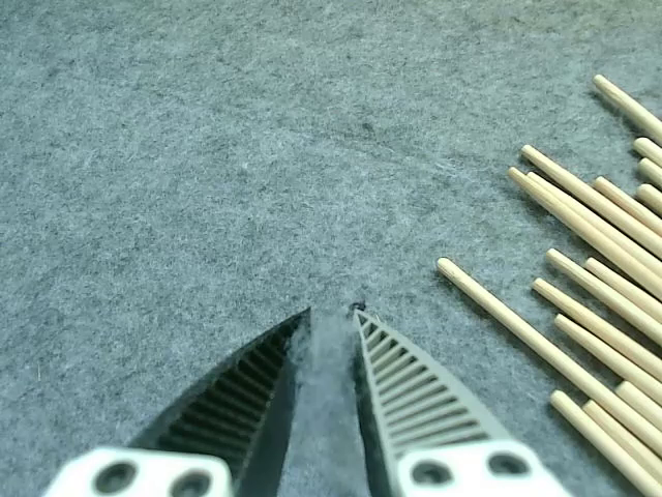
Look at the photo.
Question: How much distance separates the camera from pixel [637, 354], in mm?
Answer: 149

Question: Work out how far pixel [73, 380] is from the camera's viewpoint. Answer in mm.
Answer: 191

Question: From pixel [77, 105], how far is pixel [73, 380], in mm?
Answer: 162

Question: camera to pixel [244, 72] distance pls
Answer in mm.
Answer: 254

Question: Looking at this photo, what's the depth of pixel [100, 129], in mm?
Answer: 256

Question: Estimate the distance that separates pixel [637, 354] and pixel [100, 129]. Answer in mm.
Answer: 266

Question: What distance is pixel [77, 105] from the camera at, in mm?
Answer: 269

